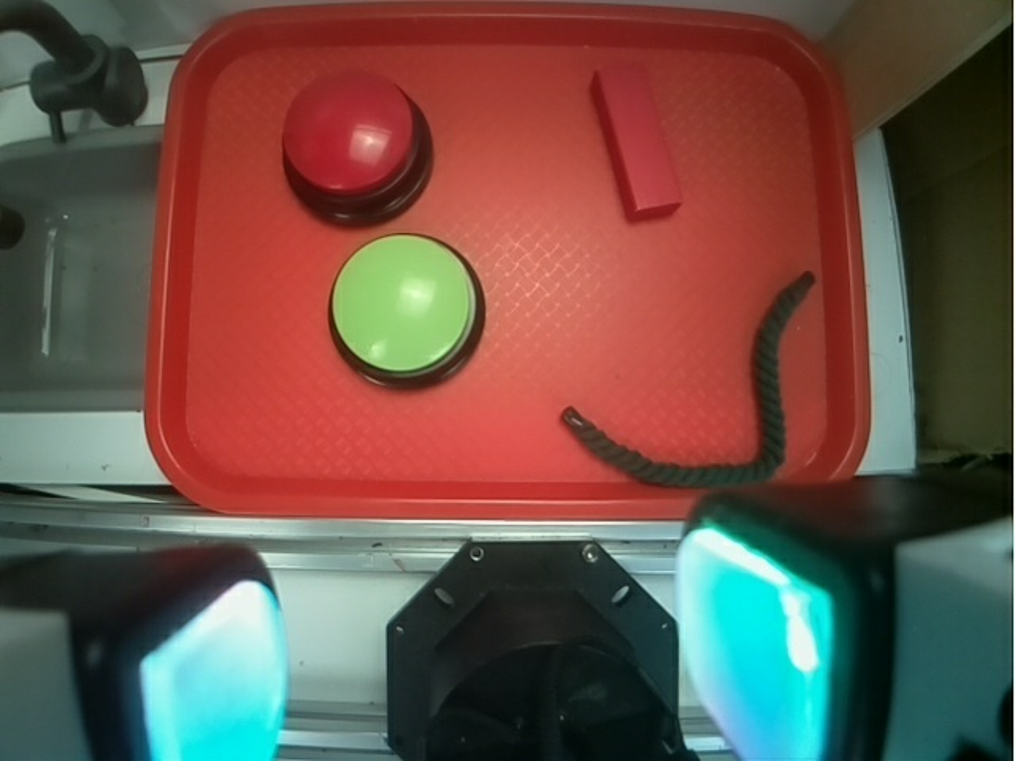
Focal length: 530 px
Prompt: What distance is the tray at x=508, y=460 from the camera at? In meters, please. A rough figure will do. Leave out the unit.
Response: 0.30

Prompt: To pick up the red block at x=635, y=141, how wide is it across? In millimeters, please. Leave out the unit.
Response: 33

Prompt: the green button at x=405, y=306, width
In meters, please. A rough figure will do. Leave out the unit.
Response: 0.07

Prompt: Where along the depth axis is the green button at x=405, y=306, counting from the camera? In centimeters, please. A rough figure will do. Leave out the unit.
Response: 27

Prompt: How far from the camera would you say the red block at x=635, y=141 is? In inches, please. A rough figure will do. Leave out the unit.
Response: 12

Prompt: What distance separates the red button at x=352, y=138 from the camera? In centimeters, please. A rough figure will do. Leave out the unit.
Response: 28

